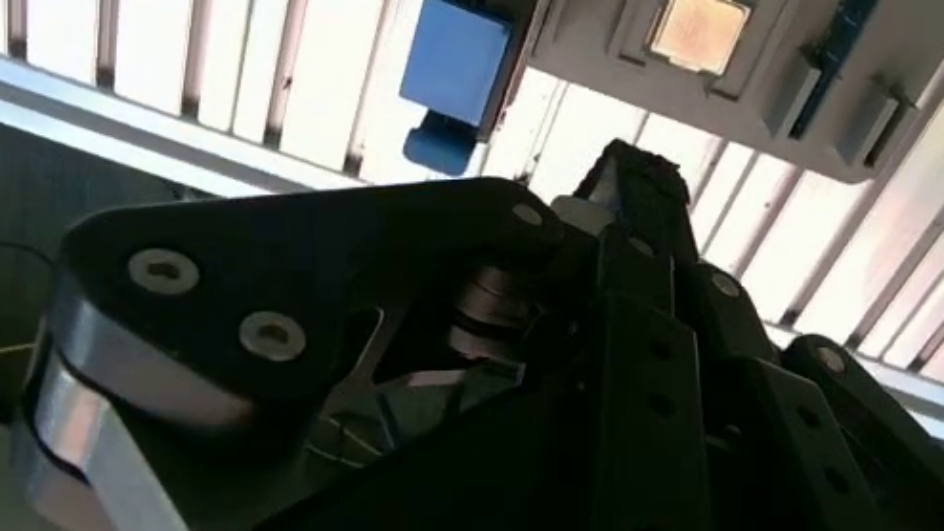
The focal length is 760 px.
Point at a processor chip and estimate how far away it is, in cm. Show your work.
Pixel: (696, 31)
Endpoints: (662, 12), (736, 43)
Size in pixels = √((736 - 662)² + (43 - 12)²) = 80 px
True size ≈ 3.3 cm
Depth = focal length · true size / size in pixels = 760 · 3.3 / 80 = 31.4 cm
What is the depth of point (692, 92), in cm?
33.1
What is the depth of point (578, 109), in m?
0.349
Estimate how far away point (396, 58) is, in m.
0.341
